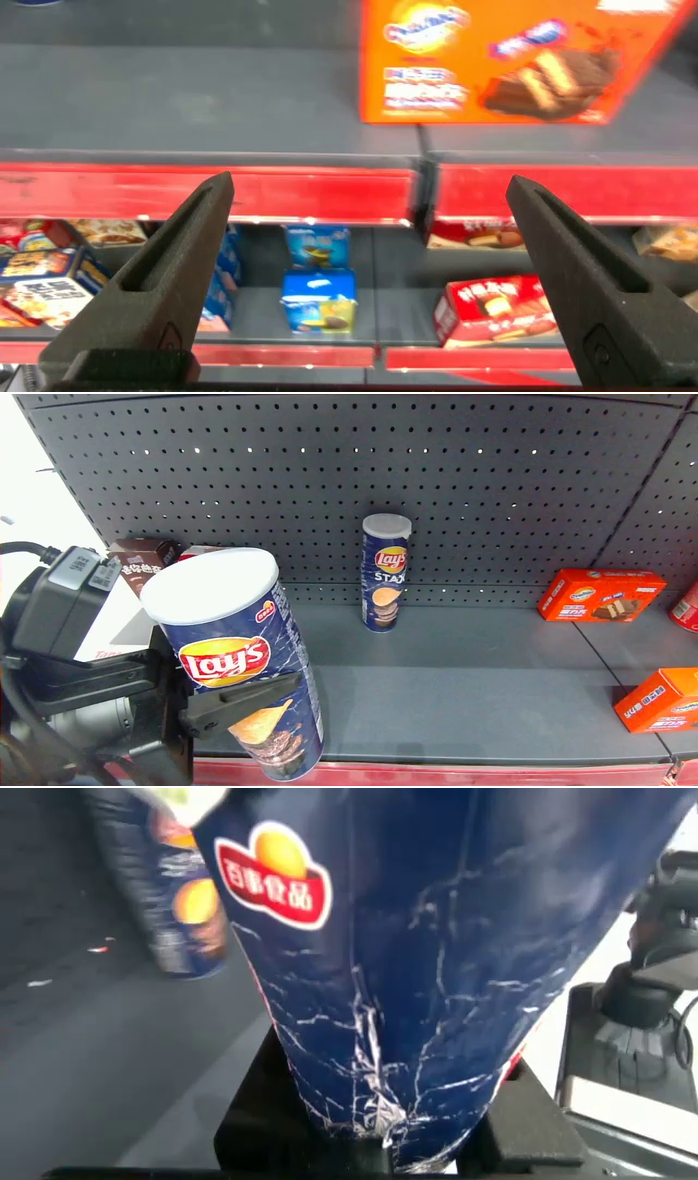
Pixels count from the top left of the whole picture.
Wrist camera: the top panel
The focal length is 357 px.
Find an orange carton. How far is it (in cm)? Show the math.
Pixel: (496, 60)
Opposite edges: (361, 61), (653, 61)
Size in the image = 653 - 361 = 292 px
Actual size ~ 18.1 cm
Depth = focal length * actual size / size in the image = 357 * 18.1 / 292 = 22.1 cm
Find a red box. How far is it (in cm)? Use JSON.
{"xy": [496, 307], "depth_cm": 48.8}
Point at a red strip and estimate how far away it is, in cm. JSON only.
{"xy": [273, 186], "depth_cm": 24.0}
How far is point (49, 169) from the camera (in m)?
0.235
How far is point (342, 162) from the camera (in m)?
0.242
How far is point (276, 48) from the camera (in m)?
0.332
